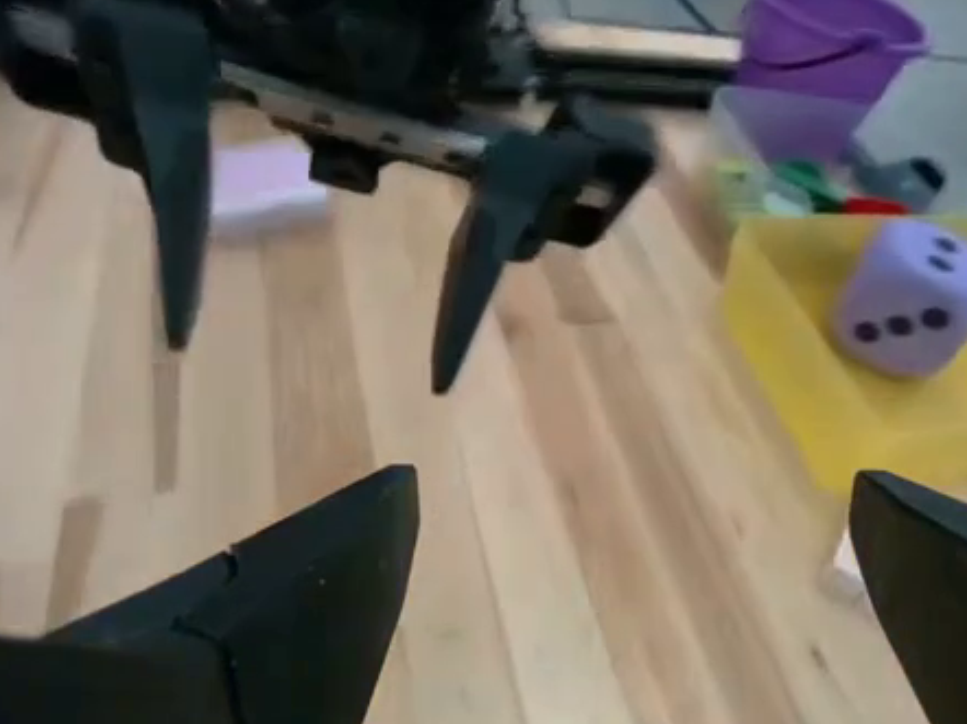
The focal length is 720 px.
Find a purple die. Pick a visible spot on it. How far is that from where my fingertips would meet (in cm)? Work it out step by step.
Where the fingertips would meet: pixel (641, 495), depth ≈ 10.9 cm
Purple die: pixel (917, 294), depth ≈ 44.5 cm
Ahead = object depth - fingertip depth = 44.5 - 10.9 = 33.6 cm
Right of the fingertips ≈ 20.6 cm
Down from the fingertips ≈ -6.8 cm
Total distance = sqrt(ahead^2 + right^2 + down^2) = sqrt(33.6^2 + 20.6^2 + (-6.8)^2) = 40.0 cm
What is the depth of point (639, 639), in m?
0.33
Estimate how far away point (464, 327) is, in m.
0.19
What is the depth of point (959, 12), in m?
4.19
